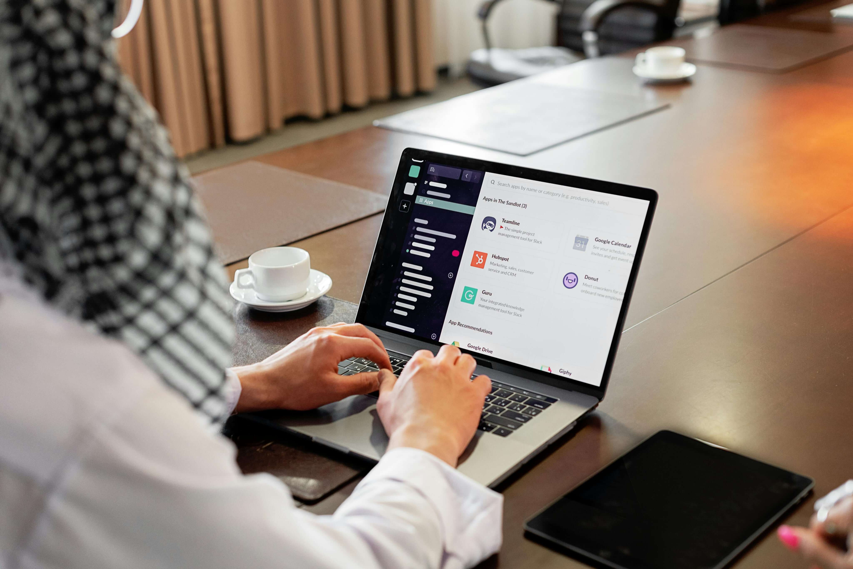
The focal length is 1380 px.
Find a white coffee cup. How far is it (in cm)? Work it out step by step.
Pixel: (277, 274)
Endpoints: (234, 279), (310, 270)
Span in pixels = √((310 − 234)² + (279 − 270)²) = 77 px
Physical span ≈ 10.1 cm
Depth = focal length × physical span / span in pixels = 1380 × 10.1 / 77 = 181.0 cm
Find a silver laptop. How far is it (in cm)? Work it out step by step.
Pixel: (495, 298)
Endpoints: (356, 452), (605, 183)
Span in pixels = √((605 − 356)² + (452 − 183)²) = 367 px
Physical span ≈ 41.6 cm
Depth = focal length × physical span / span in pixels = 1380 × 41.6 / 367 = 156.4 cm
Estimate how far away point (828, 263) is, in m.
1.91
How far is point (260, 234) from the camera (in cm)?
210.1
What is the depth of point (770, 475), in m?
1.40
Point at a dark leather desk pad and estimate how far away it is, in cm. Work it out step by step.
Pixel: (276, 445)
Endpoints: (276, 314), (300, 500)
Span in pixels = √((300 − 276)² + (500 − 314)²) = 188 px
Physical span ≈ 20.2 cm
Depth = focal length × physical span / span in pixels = 1380 × 20.2 / 188 = 148.3 cm
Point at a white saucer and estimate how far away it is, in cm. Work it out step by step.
Pixel: (289, 305)
Endpoints: (235, 299), (331, 287)
Span in pixels = √((331 − 235)² + (299 − 287)²) = 97 px
Physical span ≈ 12.8 cm
Depth = focal length × physical span / span in pixels = 1380 × 12.8 / 97 = 182.1 cm
